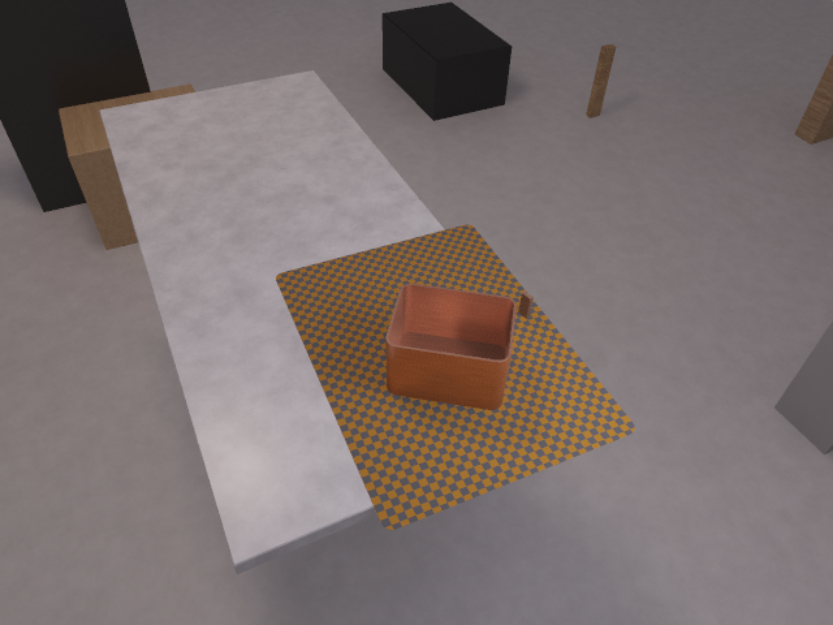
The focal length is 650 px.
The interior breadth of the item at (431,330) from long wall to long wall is 14.0 centimeters.
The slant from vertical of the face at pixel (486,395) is 0°.
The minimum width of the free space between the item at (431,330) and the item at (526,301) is 8.7 centimeters.
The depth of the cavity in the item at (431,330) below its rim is 11.7 centimeters.
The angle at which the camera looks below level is 45°.
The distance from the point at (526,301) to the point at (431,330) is 18.6 centimeters.
